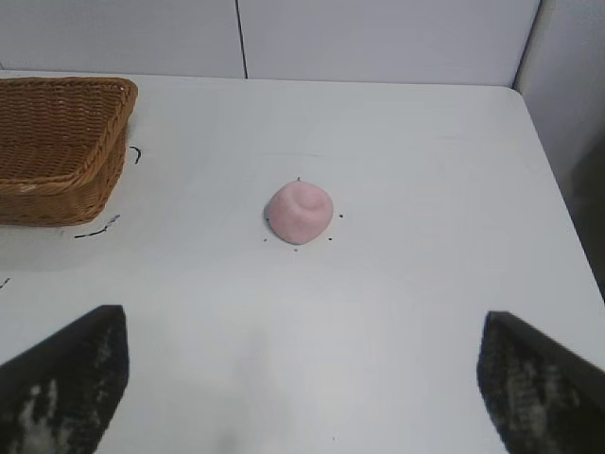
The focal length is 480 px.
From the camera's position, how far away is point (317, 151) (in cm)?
58.1

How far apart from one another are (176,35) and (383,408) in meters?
0.549

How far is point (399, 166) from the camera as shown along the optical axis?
22.03 inches

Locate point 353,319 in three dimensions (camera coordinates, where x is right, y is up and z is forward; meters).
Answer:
(0.040, -0.087, 0.410)

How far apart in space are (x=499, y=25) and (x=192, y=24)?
40.1 cm

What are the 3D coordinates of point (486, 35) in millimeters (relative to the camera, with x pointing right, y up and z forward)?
(236, 236, 638)

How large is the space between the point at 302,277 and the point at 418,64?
0.387 metres

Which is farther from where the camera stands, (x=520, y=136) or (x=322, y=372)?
(x=520, y=136)

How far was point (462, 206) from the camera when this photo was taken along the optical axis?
0.513m

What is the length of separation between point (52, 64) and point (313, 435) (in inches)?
25.49

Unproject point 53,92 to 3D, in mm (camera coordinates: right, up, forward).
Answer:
(-288, 142, 559)

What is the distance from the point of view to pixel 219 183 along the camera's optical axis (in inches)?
21.04

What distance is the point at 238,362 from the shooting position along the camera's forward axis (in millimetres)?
379

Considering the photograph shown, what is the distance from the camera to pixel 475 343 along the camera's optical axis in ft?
1.294

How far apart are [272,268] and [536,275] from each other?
24.1 cm

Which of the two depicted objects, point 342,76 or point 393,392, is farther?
point 342,76

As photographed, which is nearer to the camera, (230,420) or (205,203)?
(230,420)

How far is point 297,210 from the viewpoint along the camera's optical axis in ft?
1.501

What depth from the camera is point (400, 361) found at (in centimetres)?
38.2

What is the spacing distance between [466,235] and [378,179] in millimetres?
116

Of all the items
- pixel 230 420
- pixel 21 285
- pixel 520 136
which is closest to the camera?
pixel 230 420

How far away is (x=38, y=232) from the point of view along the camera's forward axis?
18.83 inches

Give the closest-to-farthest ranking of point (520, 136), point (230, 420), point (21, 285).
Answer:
point (230, 420), point (21, 285), point (520, 136)
